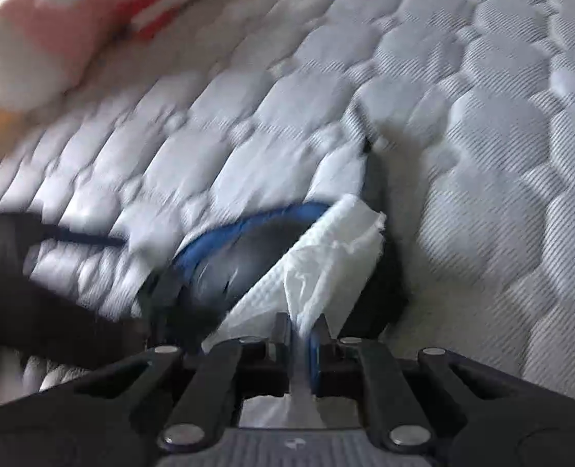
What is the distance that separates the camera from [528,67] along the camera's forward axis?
23.1 centimetres

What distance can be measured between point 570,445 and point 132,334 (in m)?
0.14

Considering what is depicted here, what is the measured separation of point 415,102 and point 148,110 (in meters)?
0.24

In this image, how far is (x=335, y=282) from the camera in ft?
0.44

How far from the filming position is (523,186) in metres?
0.19

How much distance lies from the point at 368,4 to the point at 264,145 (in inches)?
7.62

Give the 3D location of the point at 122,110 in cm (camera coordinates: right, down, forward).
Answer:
(-16.9, -12.6, 35.3)

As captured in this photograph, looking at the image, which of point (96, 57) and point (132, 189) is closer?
point (132, 189)

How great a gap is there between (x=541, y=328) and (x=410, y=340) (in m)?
0.07

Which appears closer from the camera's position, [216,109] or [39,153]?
[216,109]

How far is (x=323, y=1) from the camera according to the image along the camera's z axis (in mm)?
345

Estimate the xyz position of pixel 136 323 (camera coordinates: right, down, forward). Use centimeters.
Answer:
(-5.9, 3.5, 13.8)

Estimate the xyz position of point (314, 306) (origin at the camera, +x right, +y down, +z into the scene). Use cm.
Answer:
(0.9, 2.4, 12.3)

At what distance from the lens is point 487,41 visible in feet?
0.84

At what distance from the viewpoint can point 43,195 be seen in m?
0.33

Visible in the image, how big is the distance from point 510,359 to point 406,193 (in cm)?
11.0

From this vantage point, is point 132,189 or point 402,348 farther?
point 132,189

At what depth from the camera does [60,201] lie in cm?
31.5

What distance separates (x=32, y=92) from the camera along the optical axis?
1.205ft

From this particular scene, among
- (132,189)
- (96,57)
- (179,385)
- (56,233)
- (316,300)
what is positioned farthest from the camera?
(96,57)

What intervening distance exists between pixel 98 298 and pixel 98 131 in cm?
18.9

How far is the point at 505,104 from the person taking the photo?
0.728ft

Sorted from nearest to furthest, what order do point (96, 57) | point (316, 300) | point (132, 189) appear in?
1. point (316, 300)
2. point (132, 189)
3. point (96, 57)
